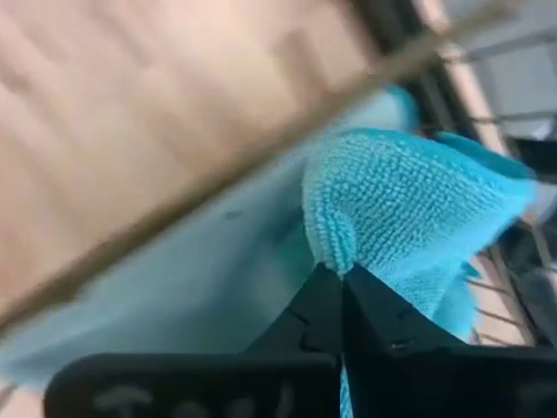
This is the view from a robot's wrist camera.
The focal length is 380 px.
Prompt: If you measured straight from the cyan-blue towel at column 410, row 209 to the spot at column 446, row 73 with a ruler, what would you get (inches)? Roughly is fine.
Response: 5

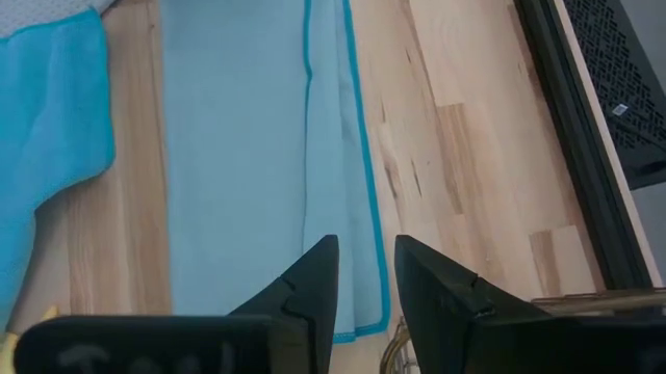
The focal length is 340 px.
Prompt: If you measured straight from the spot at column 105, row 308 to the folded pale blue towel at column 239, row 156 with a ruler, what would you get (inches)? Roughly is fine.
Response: 6

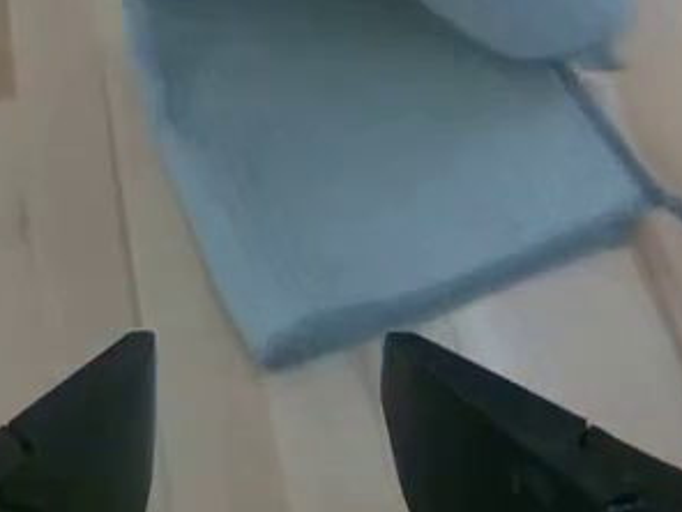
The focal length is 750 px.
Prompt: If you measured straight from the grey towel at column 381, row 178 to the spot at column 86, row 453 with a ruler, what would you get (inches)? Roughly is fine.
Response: 11

